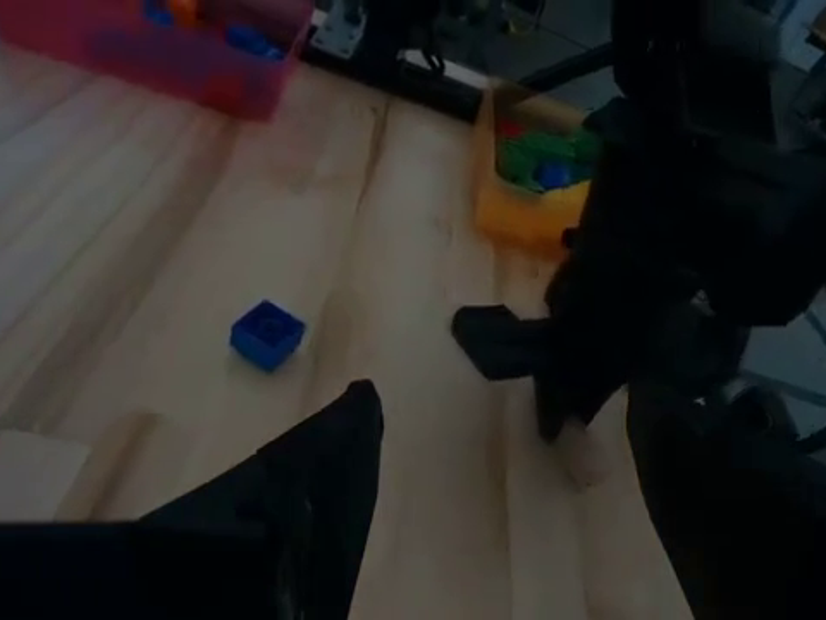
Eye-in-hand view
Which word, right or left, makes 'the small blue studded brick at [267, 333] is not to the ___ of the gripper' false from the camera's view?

left

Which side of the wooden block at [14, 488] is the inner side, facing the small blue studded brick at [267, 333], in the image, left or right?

right

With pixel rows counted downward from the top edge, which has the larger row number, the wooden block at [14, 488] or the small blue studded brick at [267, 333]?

the wooden block

